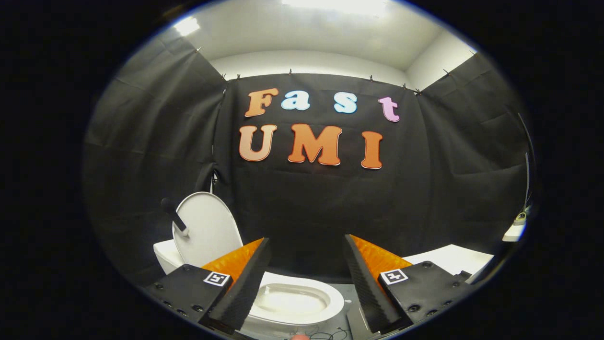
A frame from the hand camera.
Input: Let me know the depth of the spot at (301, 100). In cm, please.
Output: About 123.0 cm
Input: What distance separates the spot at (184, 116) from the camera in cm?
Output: About 93.3 cm
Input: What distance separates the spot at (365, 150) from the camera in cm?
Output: About 111.0 cm
